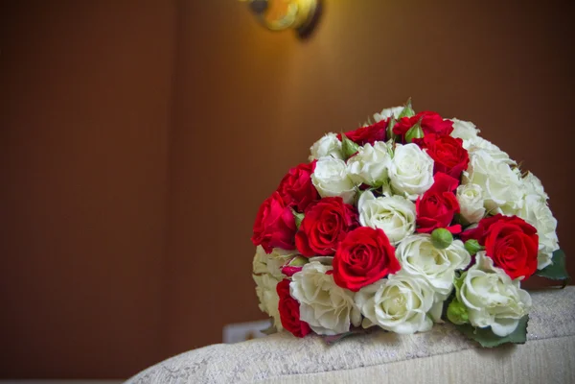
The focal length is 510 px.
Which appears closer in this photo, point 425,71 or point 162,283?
point 425,71

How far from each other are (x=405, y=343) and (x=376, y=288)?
66 millimetres

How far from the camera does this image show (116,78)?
2707 millimetres

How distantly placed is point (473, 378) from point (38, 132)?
2.59 metres

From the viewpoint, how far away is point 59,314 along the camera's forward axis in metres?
2.57

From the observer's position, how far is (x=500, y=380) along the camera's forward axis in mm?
533

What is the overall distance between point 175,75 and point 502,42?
6.66 feet

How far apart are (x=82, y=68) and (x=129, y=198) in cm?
72

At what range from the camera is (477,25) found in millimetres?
1117

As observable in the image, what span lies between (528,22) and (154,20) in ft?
7.24

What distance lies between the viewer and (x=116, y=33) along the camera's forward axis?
2729 millimetres

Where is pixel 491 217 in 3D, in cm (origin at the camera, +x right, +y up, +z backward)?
(25, -3, -63)

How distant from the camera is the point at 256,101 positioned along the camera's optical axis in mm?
2082

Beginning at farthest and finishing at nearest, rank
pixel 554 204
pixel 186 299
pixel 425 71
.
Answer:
pixel 186 299 > pixel 425 71 > pixel 554 204

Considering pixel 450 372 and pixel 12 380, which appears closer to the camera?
pixel 450 372

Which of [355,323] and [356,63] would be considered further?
[356,63]

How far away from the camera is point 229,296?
2.13m

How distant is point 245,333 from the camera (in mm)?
2021

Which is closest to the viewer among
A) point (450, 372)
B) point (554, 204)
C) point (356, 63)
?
point (450, 372)

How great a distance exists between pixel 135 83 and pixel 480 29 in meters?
2.05

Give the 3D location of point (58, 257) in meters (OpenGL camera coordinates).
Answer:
(-1.16, -0.33, -2.58)

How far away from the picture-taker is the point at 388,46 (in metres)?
1.38

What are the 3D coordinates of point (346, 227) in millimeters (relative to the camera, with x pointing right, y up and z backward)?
(71, -42, -613)
